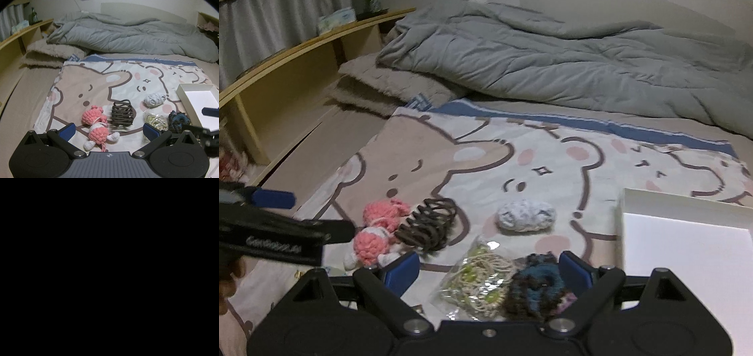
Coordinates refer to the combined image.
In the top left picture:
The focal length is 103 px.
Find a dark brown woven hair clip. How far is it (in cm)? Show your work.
Pixel: (122, 112)
Opposite edges: (111, 115), (133, 112)
Span in pixels = sqrt((133 - 111)^2 + (115 - 112)^2) = 22 px
True span: about 6.5 cm
Distance = focal length * true span / span in pixels = 103 * 6.5 / 22 = 30.4 cm
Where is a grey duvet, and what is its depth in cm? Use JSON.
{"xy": [123, 35], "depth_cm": 62.8}
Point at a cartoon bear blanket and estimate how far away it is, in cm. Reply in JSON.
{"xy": [84, 84], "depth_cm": 43.5}
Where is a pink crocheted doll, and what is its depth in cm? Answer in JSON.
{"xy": [95, 126], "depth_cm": 26.6}
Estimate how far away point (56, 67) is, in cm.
54.8
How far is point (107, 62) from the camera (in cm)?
51.8
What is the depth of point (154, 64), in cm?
51.8
